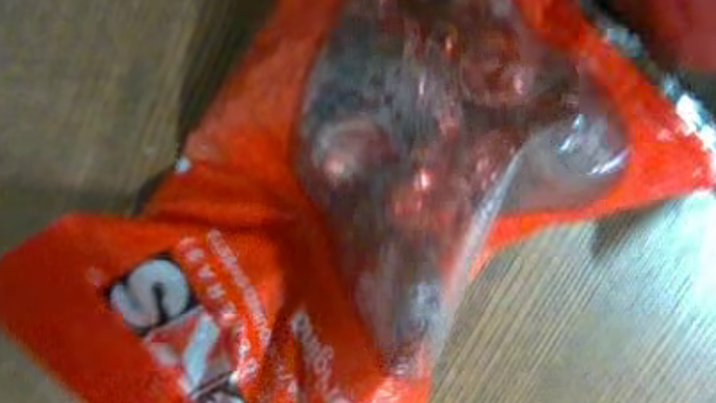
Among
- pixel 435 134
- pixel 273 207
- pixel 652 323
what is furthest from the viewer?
pixel 652 323

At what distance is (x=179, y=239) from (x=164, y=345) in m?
0.029

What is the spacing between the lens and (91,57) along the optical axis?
0.485 ft

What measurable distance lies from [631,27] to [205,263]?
0.118 m

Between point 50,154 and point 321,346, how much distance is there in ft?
0.288

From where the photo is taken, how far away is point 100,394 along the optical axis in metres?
0.157

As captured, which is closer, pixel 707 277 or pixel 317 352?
pixel 317 352

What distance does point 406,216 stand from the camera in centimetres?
12.4

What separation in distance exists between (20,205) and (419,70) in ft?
0.366

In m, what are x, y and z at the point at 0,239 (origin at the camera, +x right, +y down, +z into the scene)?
(-0.098, 0.010, 0.155)

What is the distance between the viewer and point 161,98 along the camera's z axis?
150mm

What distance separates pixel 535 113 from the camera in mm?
125

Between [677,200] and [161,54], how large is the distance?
14.5 cm

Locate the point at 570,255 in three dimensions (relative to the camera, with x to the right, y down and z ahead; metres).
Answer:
(0.060, 0.015, 0.164)

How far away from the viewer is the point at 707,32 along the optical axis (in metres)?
0.132

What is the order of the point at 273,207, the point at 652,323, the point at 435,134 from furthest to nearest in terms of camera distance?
the point at 652,323
the point at 273,207
the point at 435,134

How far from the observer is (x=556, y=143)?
12.6cm

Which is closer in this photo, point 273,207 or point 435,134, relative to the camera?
point 435,134

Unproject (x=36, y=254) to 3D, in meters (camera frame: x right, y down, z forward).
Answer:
(-0.088, 0.014, 0.155)

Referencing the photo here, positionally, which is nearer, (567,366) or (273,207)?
(273,207)

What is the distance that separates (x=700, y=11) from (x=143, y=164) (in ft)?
0.455

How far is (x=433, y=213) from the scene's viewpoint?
124mm

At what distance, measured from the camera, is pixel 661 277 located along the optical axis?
0.544ft
